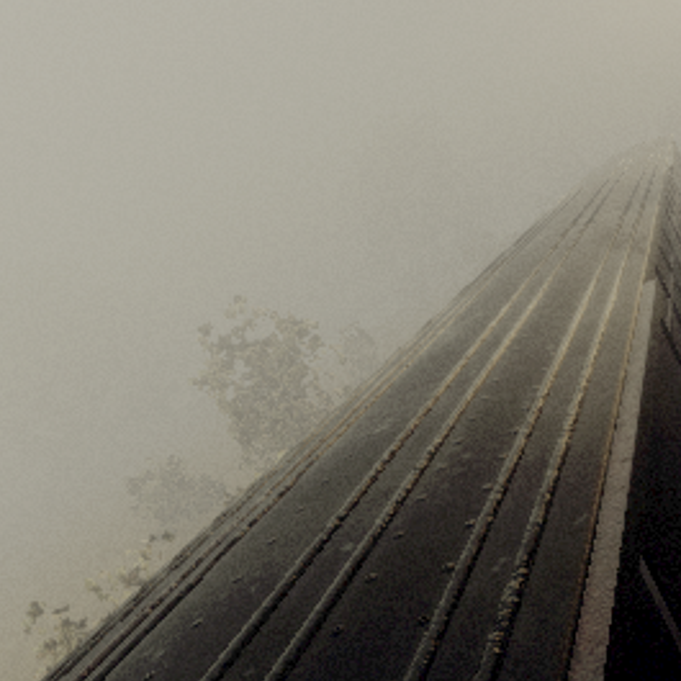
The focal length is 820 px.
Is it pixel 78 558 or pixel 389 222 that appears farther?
pixel 389 222

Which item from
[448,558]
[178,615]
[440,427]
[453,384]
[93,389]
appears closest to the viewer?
[448,558]

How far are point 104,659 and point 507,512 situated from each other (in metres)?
2.05

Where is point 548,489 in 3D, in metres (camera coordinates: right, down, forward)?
(0.90, 0.64, 3.43)

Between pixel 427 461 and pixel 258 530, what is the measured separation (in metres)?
1.04

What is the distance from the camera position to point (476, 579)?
9.88ft

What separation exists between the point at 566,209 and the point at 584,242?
225 inches

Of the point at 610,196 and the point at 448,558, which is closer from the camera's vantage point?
the point at 448,558

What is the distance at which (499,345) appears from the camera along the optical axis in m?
6.16

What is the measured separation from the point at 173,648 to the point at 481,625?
1445 mm

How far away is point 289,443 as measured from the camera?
2551 centimetres

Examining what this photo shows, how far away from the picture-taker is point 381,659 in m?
2.75

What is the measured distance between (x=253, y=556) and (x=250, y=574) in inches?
9.9

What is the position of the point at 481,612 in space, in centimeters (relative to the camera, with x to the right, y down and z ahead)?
(50, 93, 279)

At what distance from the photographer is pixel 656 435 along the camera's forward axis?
4786 millimetres

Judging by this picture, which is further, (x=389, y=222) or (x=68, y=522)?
(x=389, y=222)

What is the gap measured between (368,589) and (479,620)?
0.62 metres

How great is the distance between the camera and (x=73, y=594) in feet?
105

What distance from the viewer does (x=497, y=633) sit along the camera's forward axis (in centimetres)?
259

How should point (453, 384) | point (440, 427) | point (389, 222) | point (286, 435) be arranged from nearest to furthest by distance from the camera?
point (440, 427) < point (453, 384) < point (286, 435) < point (389, 222)

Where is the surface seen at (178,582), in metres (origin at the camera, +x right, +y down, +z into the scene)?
(-0.81, 1.29, 4.70)
